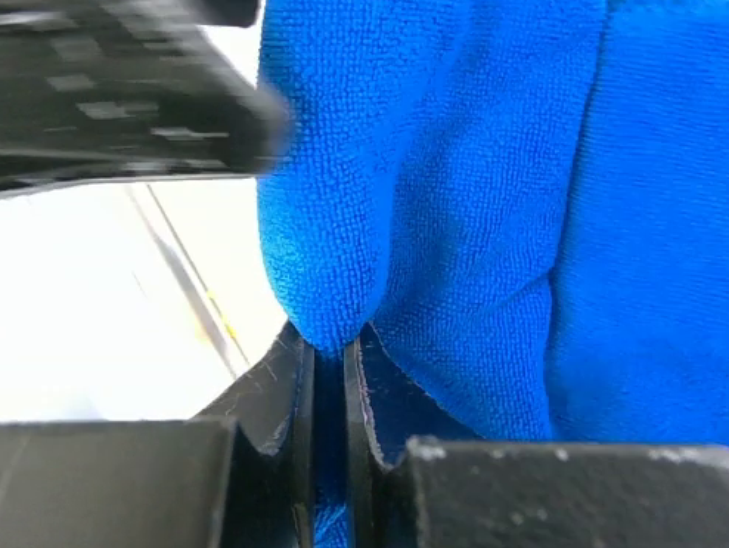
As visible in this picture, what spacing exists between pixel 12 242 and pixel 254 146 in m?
0.297

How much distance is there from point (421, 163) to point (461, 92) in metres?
0.018

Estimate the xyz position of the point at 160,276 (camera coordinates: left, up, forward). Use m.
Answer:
(0.094, -0.001, 0.262)

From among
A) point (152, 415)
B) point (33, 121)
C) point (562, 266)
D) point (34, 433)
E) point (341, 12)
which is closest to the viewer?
point (34, 433)

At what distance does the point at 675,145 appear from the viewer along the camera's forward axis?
134 mm

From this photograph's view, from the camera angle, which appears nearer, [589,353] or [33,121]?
[33,121]

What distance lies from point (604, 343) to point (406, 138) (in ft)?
0.246

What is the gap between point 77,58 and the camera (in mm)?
73

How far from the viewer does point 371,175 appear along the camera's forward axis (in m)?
0.112

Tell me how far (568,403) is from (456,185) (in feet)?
0.223

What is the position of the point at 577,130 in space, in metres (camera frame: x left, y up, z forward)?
(-0.050, 0.034, 0.138)

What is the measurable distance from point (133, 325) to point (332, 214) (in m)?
0.205

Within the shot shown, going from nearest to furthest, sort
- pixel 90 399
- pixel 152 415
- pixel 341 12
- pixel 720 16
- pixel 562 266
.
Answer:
pixel 341 12, pixel 720 16, pixel 562 266, pixel 152 415, pixel 90 399

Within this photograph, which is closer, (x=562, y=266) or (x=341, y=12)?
(x=341, y=12)

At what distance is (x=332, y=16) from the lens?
101mm

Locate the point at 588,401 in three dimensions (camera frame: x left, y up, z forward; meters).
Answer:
(-0.058, -0.033, 0.156)

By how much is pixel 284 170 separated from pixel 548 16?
69 millimetres

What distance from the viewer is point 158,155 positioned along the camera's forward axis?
87mm

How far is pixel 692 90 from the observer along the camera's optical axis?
0.130 m

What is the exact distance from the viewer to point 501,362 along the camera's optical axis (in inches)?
5.77

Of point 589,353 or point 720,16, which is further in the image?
point 589,353

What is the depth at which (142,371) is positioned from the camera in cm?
28.5

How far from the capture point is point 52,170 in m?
0.084
